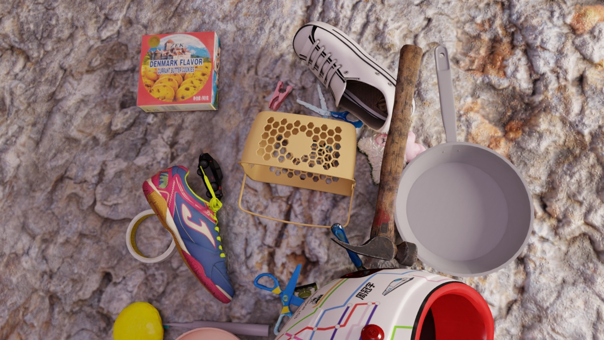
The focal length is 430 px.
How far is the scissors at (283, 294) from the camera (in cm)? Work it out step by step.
Edges: (262, 273), (277, 334)
True size across the line of sight ≈ 10.4 cm
Size in pixels = √((277 − 262)² + (334 − 273)²) = 63 px
Distance from the camera = focal length × true size / size in pixels = 430 × 10.4 / 63 = 71.0 cm
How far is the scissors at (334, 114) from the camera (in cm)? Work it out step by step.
Edges: (296, 100), (363, 125)
True size across the line of sight ≈ 12.8 cm
Size in pixels = √((363 − 296)² + (125 − 100)²) = 72 px
Distance from the camera = focal length × true size / size in pixels = 430 × 12.8 / 72 = 76.4 cm
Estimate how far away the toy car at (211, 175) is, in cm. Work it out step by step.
Edges: (201, 153), (220, 201)
True size across the line of sight ≈ 9.0 cm
Size in pixels = √((220 − 201)² + (201 − 153)²) = 52 px
Distance from the camera = focal length × true size / size in pixels = 430 × 9.0 / 52 = 74.4 cm
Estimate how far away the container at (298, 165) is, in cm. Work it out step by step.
Edges: (238, 163), (355, 163)
True size across the line of sight ≈ 18.9 cm
Size in pixels = 355 − 238 = 117 px
Distance from the camera = focal length × true size / size in pixels = 430 × 18.9 / 117 = 69.5 cm
